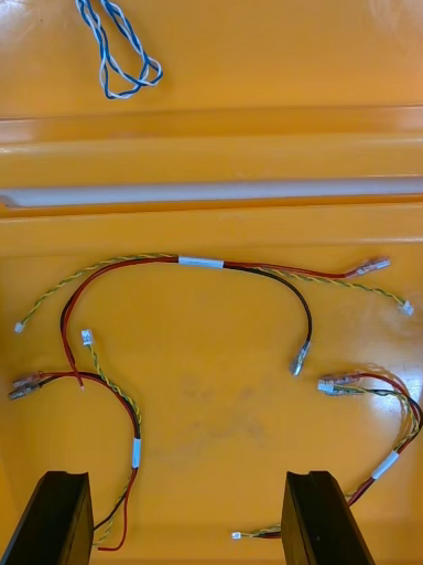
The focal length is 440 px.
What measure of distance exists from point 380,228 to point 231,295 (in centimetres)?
9.7

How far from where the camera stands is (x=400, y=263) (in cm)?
22.9

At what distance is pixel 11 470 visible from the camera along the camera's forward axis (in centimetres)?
28.7

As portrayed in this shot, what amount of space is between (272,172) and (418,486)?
0.843 feet

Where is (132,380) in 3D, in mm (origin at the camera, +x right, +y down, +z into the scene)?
(-47, 58, 256)

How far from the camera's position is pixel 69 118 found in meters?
0.195

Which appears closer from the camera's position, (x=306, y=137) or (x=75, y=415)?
(x=306, y=137)

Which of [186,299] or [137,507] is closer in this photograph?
[186,299]

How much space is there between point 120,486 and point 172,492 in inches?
1.39

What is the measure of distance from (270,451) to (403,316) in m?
0.119

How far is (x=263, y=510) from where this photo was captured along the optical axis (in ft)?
0.996

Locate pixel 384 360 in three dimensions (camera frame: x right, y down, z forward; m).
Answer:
(0.099, 0.044, 0.254)

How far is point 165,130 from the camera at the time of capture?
0.162 metres

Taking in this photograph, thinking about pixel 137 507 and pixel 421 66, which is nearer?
pixel 421 66

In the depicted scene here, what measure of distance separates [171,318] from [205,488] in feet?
0.432

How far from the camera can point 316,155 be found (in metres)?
0.144

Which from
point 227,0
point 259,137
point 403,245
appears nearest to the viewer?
point 259,137

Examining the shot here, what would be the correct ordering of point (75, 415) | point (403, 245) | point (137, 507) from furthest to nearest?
point (137, 507) > point (75, 415) > point (403, 245)

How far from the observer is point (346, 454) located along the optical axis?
28.3cm

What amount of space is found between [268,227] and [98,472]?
0.220m

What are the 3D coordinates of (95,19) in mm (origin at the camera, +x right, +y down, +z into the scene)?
(-49, -111, 178)

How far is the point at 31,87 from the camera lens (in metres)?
0.190

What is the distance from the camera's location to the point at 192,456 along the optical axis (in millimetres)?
282
